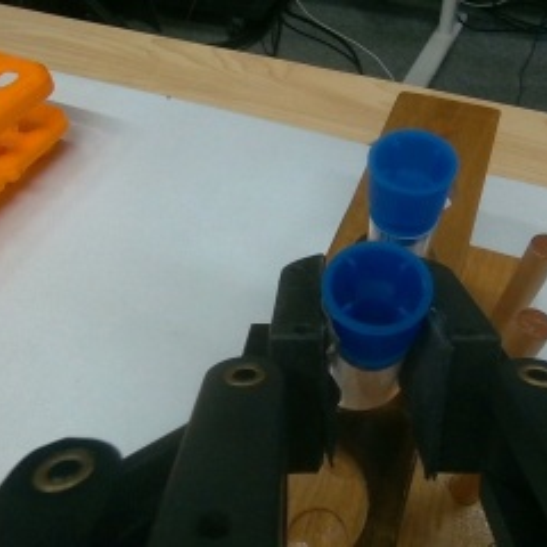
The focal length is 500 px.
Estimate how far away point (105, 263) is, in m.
0.240
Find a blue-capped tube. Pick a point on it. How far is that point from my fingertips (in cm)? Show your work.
Where the fingertips would meet: at (352, 301), depth ≈ 11.2 cm
Blue-capped tube: at (374, 299), depth ≈ 8.6 cm
Forward = object depth − fingertip depth = 8.6 − 11.2 = -2.6 cm
Right of the fingertips ≈ 0.2 cm
Down from the fingertips ≈ -0.2 cm
Straight-line distance = √(forward² + right² + down²) = √((-2.6)² + 0.2² + (-0.2)²) = 2.6 cm
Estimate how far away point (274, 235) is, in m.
0.247
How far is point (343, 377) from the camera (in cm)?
9.3
